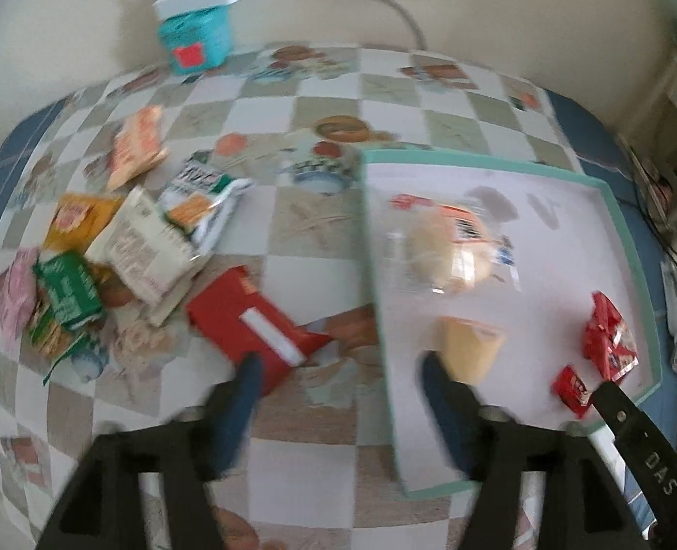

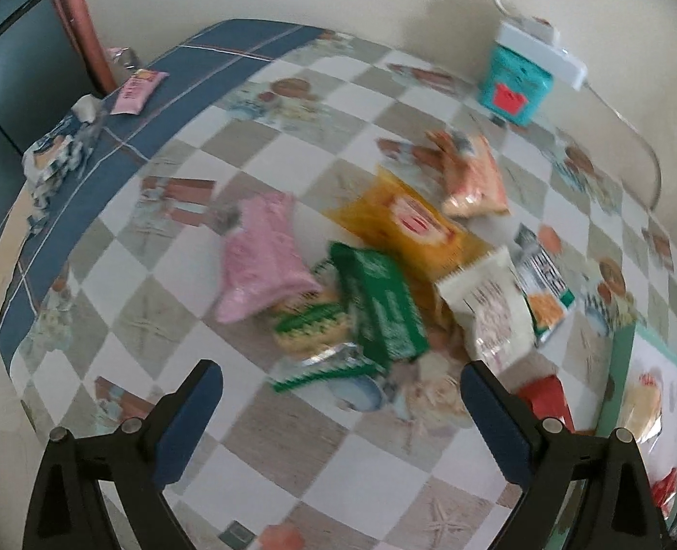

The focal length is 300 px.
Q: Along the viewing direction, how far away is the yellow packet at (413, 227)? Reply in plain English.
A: It's about 18.0cm away.
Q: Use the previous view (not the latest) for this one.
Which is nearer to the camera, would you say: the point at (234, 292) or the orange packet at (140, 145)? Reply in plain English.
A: Going with the point at (234, 292).
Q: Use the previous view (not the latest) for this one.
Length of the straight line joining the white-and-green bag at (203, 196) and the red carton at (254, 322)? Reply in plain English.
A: Around 9.7cm.
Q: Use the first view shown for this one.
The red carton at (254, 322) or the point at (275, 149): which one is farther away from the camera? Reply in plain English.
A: The point at (275, 149).
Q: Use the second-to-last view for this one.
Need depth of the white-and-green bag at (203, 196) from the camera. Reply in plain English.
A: The camera is 18.5cm from the white-and-green bag at (203, 196).
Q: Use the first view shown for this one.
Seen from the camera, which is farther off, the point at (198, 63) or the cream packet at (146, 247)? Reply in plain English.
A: The point at (198, 63) is more distant.
